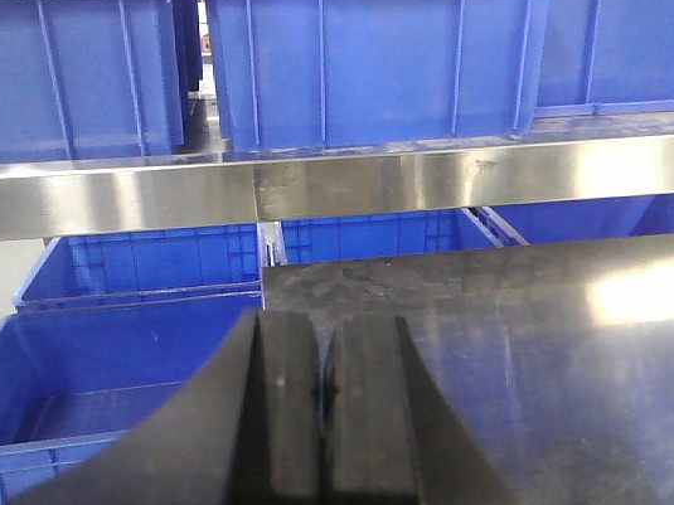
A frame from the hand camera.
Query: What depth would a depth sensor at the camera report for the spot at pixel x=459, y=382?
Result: From the look of it, the spot at pixel x=459, y=382 is 18.0 inches from the camera.
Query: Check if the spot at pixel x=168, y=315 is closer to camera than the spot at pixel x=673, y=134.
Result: no
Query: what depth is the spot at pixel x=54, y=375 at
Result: In camera coordinates, the spot at pixel x=54, y=375 has a depth of 45.9 inches.
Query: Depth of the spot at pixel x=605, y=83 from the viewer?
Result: The distance between the lens and the spot at pixel x=605, y=83 is 28.8 inches.
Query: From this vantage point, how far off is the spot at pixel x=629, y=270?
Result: The spot at pixel x=629, y=270 lies at roughly 25.2 inches from the camera.
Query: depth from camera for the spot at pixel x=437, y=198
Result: From the viewpoint of this photo, the spot at pixel x=437, y=198 is 23.7 inches away.
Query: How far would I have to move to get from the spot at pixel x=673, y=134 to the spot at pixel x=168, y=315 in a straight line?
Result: A string stretched from the spot at pixel x=673, y=134 to the spot at pixel x=168, y=315 would measure 33.9 inches.
